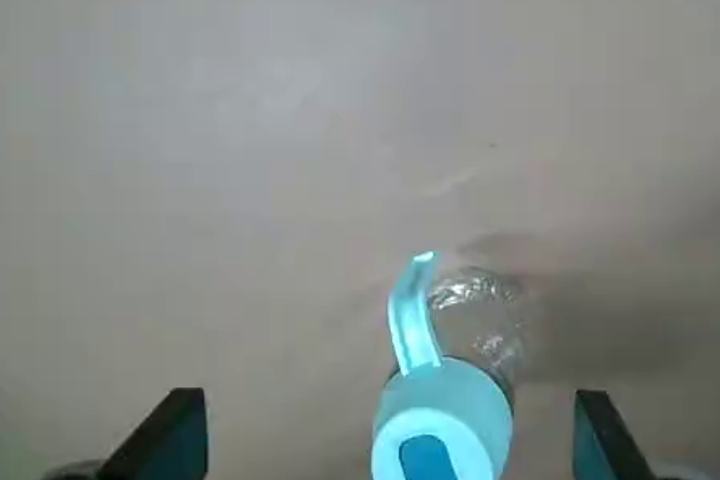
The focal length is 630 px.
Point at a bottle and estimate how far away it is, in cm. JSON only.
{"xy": [441, 446], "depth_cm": 26.7}
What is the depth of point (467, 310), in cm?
46.0
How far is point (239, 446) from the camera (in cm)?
50.4
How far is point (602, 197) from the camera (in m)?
0.434
